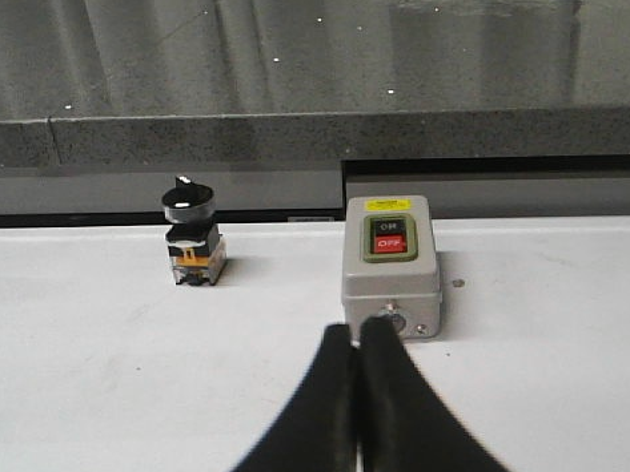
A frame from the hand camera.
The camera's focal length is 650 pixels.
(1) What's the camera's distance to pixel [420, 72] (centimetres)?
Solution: 57.1 cm
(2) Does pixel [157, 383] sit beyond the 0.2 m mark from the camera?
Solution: yes
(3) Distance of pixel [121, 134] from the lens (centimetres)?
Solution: 51.4 cm
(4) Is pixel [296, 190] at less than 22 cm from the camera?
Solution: no
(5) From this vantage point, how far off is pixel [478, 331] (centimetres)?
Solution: 40.4 cm
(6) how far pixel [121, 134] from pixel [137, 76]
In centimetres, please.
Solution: 12.1 cm
